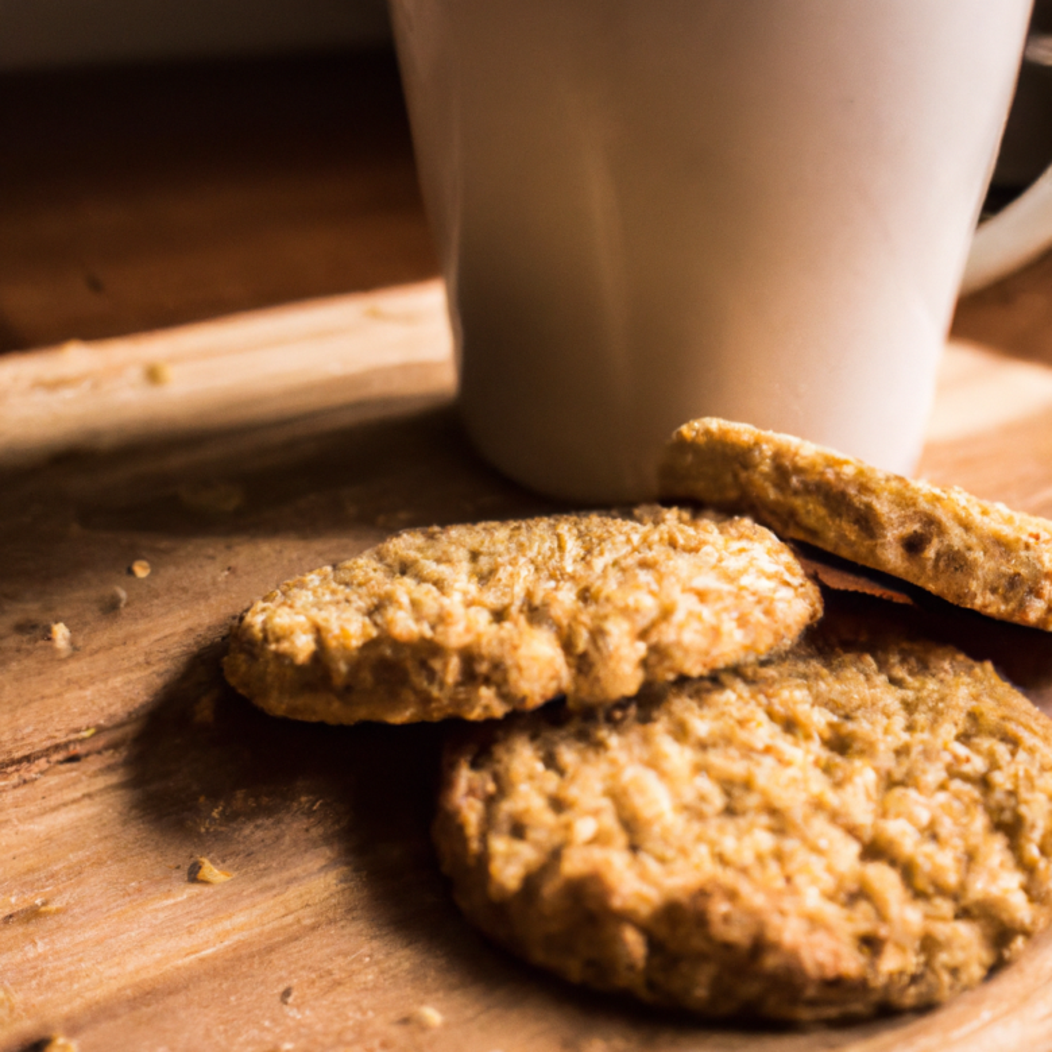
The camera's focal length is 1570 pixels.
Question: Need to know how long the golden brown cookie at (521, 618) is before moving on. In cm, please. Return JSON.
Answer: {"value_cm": 6.8}

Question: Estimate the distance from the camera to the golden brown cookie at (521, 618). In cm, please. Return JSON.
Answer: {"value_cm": 17.9}

